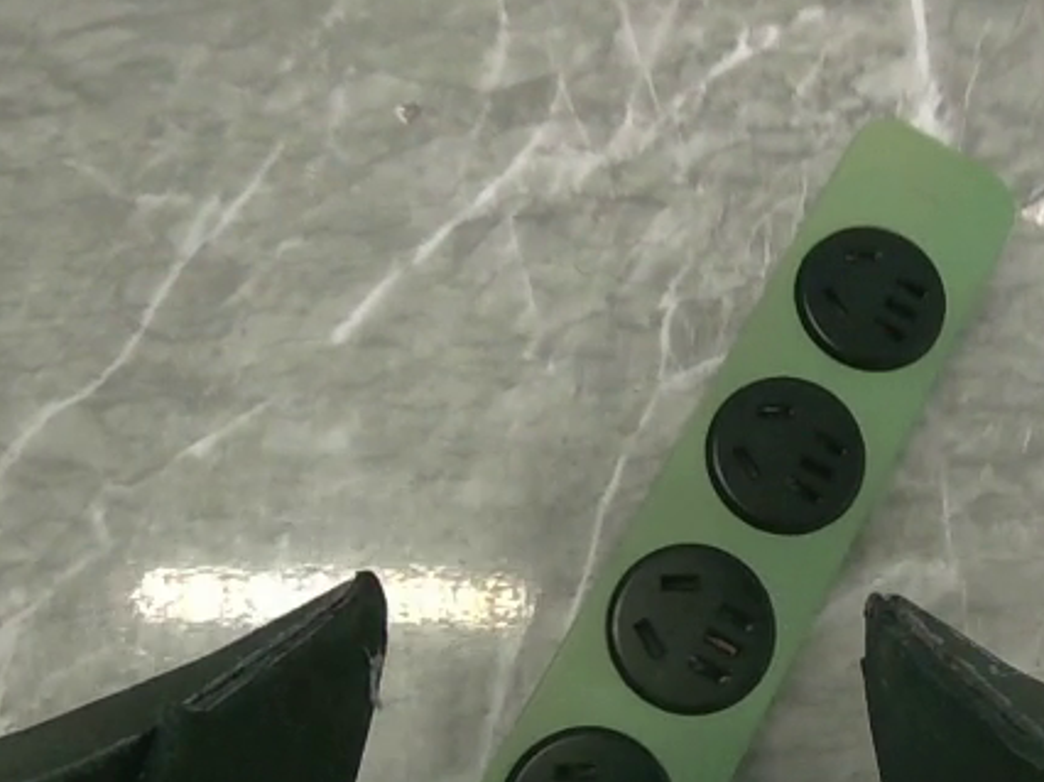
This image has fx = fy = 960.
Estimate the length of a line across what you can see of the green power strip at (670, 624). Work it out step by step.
True span ~ 4.5 cm
Endpoints: (594, 583), (777, 683)
Span in pixels = sqrt((777 - 594)**2 + (683 - 583)**2) = 209 px
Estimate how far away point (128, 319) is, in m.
0.237
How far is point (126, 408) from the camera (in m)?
0.232
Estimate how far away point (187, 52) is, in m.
0.254
